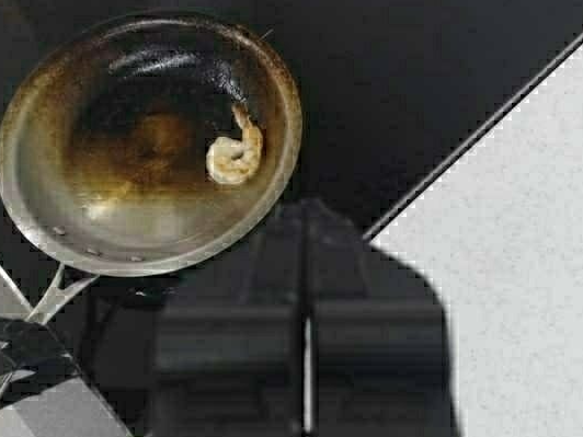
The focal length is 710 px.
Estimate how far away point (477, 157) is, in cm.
47.8
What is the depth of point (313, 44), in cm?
51.9
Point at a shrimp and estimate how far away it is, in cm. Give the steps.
Location: (231, 158)
Edges: (218, 183), (253, 123)
Size in pixels = sqrt((253 - 218)^2 + (183 - 123)^2) = 69 px
True size ≈ 4.8 cm
Distance from the camera = focal length * true size / size in pixels = 710 * 4.8 / 69 = 49.4 cm
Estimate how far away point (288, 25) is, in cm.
52.7
